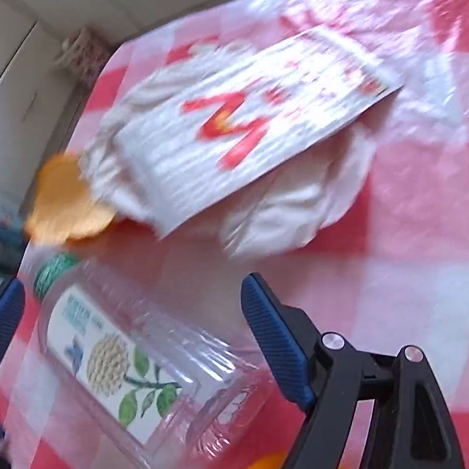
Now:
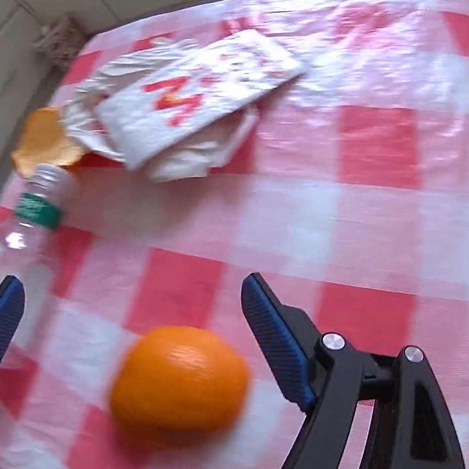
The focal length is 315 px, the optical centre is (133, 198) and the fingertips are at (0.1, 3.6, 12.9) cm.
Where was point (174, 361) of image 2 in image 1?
out of view
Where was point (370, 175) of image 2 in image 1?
out of view
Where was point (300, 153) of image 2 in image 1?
[430, 219]
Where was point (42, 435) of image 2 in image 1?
out of view
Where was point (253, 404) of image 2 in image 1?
out of view
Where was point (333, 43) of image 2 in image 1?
[437, 42]
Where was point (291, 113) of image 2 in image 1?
[408, 153]
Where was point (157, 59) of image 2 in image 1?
[199, 72]
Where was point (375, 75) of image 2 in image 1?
out of view
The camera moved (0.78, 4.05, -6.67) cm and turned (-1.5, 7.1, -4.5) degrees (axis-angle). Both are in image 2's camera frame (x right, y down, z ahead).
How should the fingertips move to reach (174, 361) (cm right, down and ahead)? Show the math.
In image 1: out of view, so can't triangulate
Estimated depth: about 11.9 cm
Right of the camera: about 1.7 cm
Down from the camera: about 6.8 cm
Offset = (right, down, depth) - fingertips = (1.7, 6.8, 11.9) - (0.1, 3.6, 12.9) = (1.6, 3.2, -1.0) cm
Between the fingers? no
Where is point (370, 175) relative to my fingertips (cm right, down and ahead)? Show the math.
In image 1: out of view, so can't triangulate
Estimated depth: about 12.8 cm
Right of the camera: about 12.3 cm
Down from the camera: about -1.2 cm
Offset = (right, down, depth) - fingertips = (12.3, -1.2, 12.8) - (0.1, 3.6, 12.9) = (12.2, -4.8, -0.1) cm
Between the fingers? no
